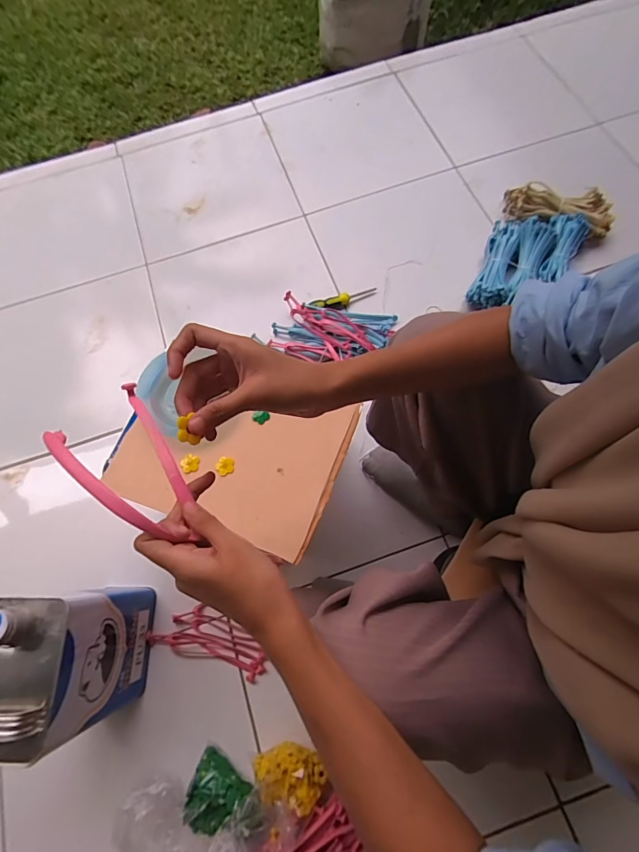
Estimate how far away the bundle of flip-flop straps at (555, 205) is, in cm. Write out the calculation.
Edge pixels: (504, 193), (614, 218)
Real span ~ 24.7 cm
Span in pixels = sqrt((614 - 504)**2 + (218 - 193)**2) = 113 px
Focal length ~ 400 px
Distance from the camera = focal length * real span / span in pixels = 400 * 24.7 / 113 = 87.4 cm
